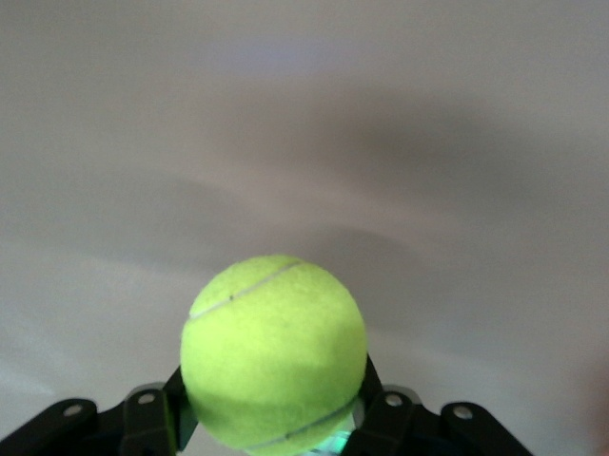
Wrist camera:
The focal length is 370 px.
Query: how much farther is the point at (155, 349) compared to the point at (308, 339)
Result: About 217mm
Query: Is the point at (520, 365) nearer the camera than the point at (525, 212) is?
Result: No
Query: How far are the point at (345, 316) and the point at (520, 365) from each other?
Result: About 255mm
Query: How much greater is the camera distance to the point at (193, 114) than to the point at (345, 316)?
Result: About 90mm
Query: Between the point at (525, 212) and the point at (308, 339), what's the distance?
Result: About 188mm
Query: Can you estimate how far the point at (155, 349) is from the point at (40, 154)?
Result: About 190mm
